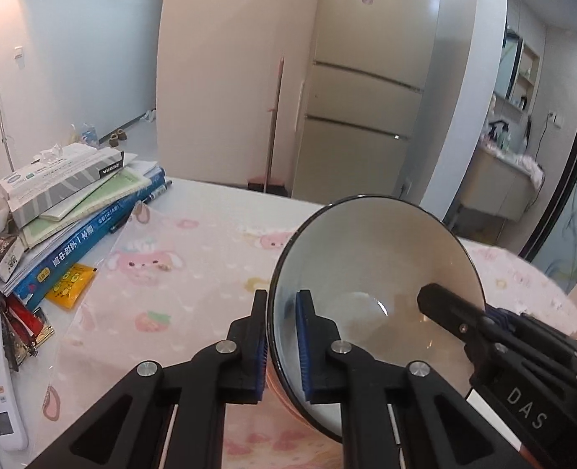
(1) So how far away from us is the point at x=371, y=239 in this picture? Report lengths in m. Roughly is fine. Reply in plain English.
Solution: The point at x=371, y=239 appears at a camera distance of 0.14 meters.
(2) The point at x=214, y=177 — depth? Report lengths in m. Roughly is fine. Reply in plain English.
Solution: The point at x=214, y=177 is at a depth of 1.64 meters.
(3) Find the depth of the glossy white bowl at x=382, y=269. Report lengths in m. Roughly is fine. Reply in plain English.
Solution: The glossy white bowl at x=382, y=269 appears at a camera distance of 0.14 meters.
